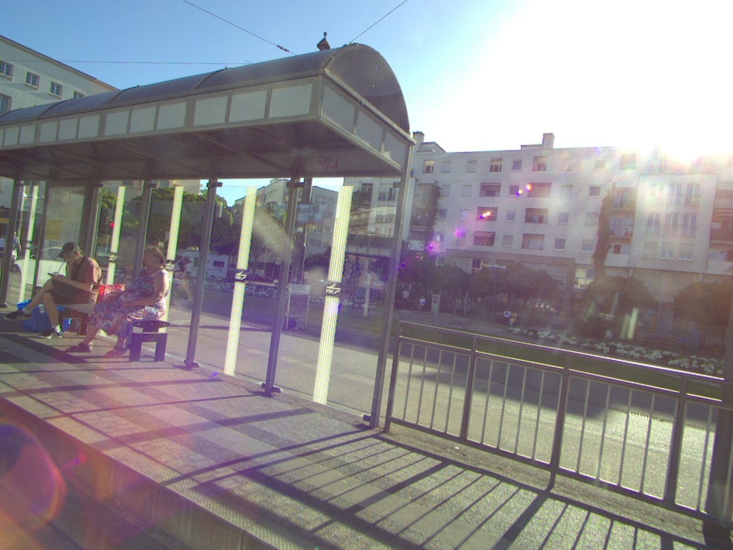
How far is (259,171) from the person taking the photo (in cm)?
512

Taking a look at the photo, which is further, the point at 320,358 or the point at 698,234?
the point at 698,234

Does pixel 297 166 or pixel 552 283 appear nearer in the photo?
pixel 297 166

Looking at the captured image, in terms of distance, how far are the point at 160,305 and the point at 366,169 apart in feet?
10.1

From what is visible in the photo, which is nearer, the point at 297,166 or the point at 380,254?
the point at 297,166

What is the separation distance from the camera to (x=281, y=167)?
194 inches

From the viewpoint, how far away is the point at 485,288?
32825 millimetres

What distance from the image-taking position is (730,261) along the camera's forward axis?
4424 centimetres

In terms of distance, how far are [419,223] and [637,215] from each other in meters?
24.2

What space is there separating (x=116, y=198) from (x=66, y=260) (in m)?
1.05

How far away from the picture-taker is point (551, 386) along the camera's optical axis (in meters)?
9.17

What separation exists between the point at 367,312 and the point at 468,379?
12687 mm

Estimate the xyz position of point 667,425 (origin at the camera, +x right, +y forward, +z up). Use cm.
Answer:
(468, 694, -225)

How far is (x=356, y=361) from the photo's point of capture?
28.2ft

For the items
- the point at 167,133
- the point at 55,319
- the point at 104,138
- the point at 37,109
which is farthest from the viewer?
the point at 55,319

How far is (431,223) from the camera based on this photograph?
5637cm

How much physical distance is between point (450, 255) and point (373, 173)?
52.1 m

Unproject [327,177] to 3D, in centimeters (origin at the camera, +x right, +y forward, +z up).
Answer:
(-38, 455, 93)

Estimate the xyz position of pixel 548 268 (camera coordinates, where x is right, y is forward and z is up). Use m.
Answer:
(20.05, 49.67, 0.69)

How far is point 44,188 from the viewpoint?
7.35 meters

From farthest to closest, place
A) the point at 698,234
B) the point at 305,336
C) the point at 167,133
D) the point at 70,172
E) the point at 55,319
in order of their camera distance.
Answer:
the point at 698,234, the point at 305,336, the point at 70,172, the point at 55,319, the point at 167,133

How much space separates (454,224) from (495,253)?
244 inches

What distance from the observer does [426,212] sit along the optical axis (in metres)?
57.0
